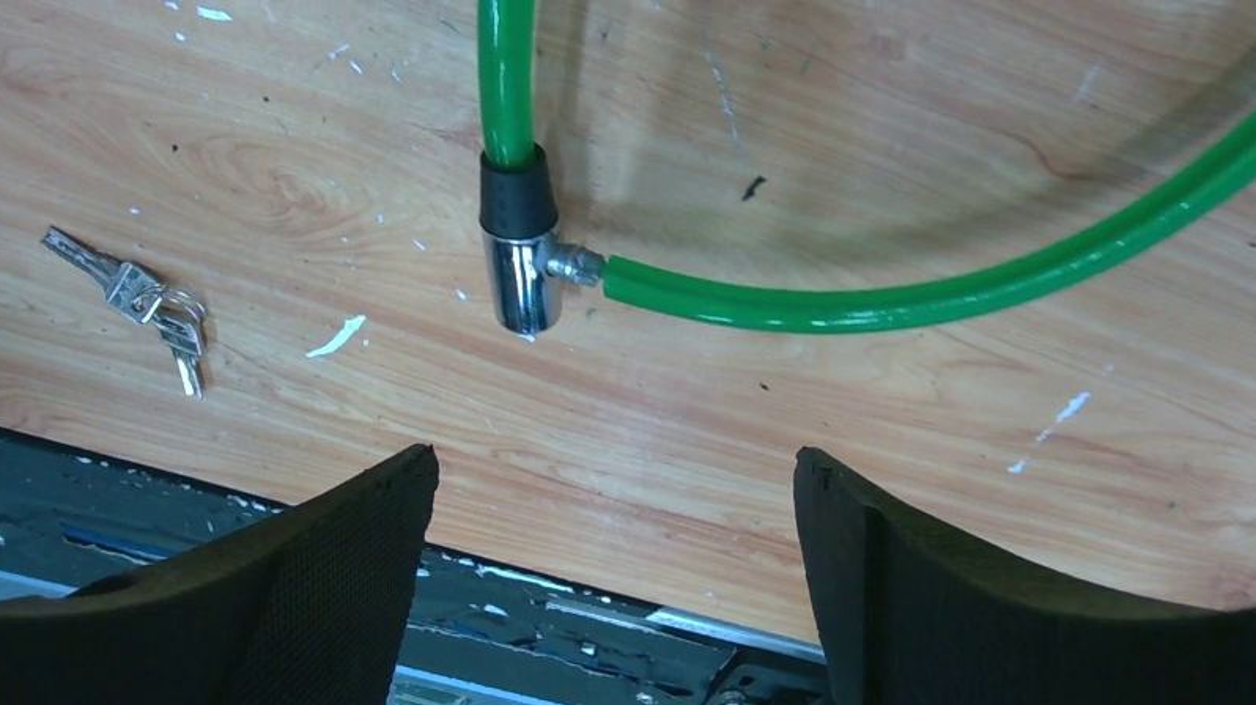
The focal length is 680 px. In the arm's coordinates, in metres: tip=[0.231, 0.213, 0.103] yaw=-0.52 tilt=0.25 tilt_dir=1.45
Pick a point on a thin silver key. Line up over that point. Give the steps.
Thin silver key: pixel (131, 287)
Spot straight below the gripper: (642, 318)
Error right in the image: about -0.181 m
Error up in the image: about -0.010 m, after correcting for the viewing angle (in raw pixels, the point is above the landing spot)
Image right, in the arm's axes = (cos(yaw), sin(yaw)) = (cos(-0.52), sin(-0.52)) = (0.868, -0.497)
Image up, in the arm's axes = (-sin(yaw), cos(yaw)) = (0.497, 0.868)
Move = error right * image right + error up * image up = -0.181 * (0.868, -0.497) + (-0.010) * (0.497, 0.868) = (-0.162, 0.081) m
Target = tip + move = (0.231, 0.213) + (-0.162, 0.081) = (0.069, 0.294) m
Length of the move = sqrt((-0.162)^2 + 0.081^2) = 0.181 m
Lined up before the move (within 0.02 m)? 0.181 >= 0.02, so no
